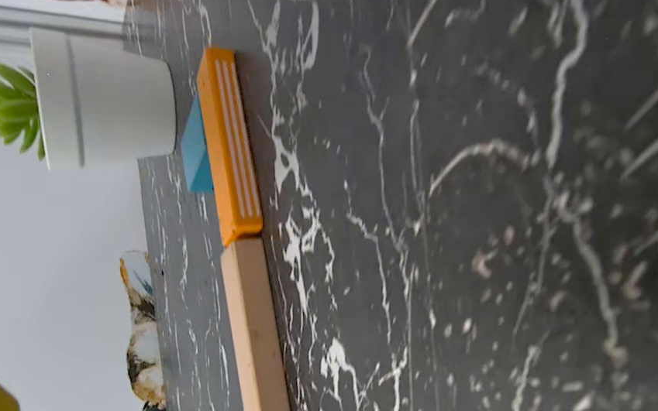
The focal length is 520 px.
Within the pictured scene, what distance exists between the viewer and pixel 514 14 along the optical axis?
0.10 m

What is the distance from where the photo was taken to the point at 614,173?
8.0 cm

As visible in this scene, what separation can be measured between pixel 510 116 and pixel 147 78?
0.35 meters

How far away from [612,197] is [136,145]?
0.40 m

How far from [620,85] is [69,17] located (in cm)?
77.4

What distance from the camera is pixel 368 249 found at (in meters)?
0.15

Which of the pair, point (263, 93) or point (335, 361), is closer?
point (335, 361)

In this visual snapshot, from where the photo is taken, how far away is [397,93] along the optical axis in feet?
0.45

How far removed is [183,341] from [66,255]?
1.174 feet

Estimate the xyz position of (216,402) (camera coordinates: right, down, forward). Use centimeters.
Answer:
(-7.5, 12.6, 34.9)

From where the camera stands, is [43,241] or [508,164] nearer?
[508,164]

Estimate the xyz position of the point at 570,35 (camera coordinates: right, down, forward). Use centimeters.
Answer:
(4.1, -2.6, 8.9)

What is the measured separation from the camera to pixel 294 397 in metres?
0.22

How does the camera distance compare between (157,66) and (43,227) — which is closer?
(157,66)

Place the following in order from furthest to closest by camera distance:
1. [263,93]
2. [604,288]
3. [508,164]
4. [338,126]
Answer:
[263,93]
[338,126]
[508,164]
[604,288]

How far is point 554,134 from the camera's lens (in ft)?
0.30

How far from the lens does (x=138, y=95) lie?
1.335 feet

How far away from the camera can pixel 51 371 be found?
0.70 meters

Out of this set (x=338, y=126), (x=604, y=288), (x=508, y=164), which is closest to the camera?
(x=604, y=288)

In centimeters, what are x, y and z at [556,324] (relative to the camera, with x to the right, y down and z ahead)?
(4.2, 2.1, 9.1)

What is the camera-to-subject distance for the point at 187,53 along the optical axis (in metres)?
0.35

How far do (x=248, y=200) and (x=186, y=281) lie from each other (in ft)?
0.64

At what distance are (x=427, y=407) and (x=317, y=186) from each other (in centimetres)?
8.3
